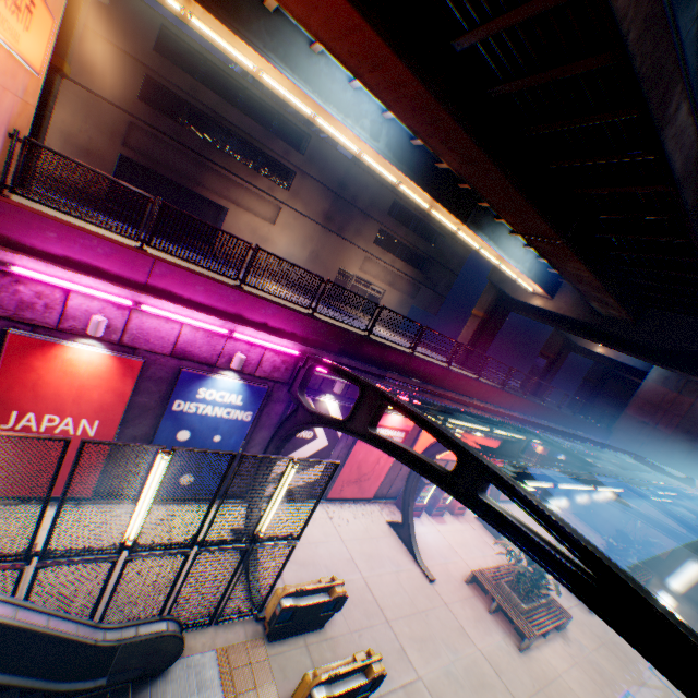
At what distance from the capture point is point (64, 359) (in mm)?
8078

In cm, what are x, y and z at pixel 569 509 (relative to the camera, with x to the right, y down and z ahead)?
(1811, 1319, 2862)

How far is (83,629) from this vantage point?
603 cm

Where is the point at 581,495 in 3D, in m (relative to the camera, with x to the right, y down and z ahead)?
(18.66, 11.76, 27.97)

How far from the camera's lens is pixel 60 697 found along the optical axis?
6.05 meters

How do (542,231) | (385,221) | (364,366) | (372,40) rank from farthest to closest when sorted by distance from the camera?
(385,221)
(542,231)
(364,366)
(372,40)

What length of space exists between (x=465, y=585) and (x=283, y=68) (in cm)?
2032

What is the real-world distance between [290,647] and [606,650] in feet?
46.3

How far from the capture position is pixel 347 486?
14.9 meters

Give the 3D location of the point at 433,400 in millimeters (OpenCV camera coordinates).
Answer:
(3351, 2054, 13836)

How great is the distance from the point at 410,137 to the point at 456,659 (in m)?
19.1

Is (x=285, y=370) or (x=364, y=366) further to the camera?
(x=364, y=366)

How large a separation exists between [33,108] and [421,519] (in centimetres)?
1940

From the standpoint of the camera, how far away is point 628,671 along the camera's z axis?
45.0ft

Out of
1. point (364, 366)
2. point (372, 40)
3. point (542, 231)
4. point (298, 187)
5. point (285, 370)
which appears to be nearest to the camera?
point (372, 40)

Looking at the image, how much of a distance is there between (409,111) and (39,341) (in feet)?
37.2

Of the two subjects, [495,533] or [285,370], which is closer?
[285,370]

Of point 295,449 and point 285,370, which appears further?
point 295,449

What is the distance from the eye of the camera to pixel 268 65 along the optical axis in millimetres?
11820

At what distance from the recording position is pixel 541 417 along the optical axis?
21547 millimetres

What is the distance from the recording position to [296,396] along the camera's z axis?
10.4 meters

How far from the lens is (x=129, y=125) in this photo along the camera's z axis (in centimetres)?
2278

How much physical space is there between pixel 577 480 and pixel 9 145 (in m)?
14.2
